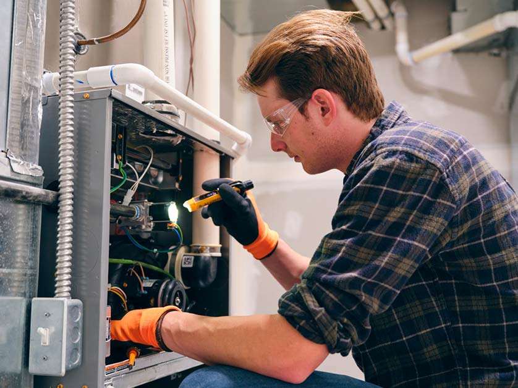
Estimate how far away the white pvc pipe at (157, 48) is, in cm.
132.5
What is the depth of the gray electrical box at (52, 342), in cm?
79.9
